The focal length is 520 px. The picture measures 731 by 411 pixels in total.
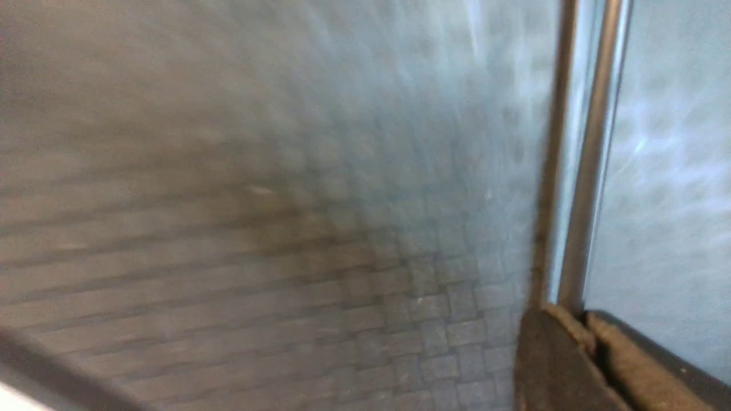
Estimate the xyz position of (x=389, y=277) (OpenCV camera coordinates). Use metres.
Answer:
(0.004, 0.020, 0.169)

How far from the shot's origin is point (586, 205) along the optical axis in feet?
0.527

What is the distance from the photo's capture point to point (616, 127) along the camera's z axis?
15.4cm

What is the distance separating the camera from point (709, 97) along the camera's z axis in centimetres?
15.2

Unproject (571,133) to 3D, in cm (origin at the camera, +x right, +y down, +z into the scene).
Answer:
(5.8, -2.4, 15.6)

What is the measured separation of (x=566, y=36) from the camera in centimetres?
14.7

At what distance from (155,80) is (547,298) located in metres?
0.138

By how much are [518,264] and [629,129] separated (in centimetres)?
5.2

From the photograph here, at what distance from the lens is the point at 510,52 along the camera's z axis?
14.8cm

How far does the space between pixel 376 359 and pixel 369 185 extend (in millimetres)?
61

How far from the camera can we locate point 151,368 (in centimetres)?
17.6

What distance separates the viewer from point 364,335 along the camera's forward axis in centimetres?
17.4

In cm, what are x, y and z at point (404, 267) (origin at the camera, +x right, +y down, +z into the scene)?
(0.9, 1.7, 16.8)

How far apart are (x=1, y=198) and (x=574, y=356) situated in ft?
0.543

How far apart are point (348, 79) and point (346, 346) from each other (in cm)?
8.8

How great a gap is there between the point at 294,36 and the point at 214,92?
2.8 cm

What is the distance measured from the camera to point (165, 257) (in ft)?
0.541

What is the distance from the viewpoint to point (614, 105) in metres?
0.151
